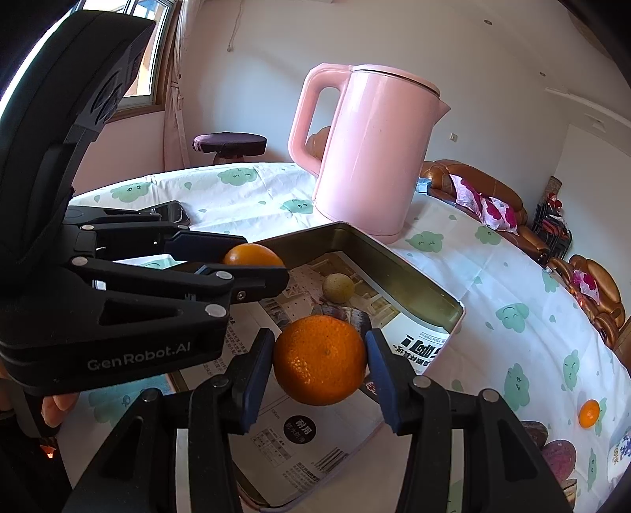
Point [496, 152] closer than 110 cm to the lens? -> no
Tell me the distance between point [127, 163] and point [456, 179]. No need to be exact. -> It comes to 295 cm.
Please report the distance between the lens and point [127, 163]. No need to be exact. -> The camera is 125 cm from point [127, 163].
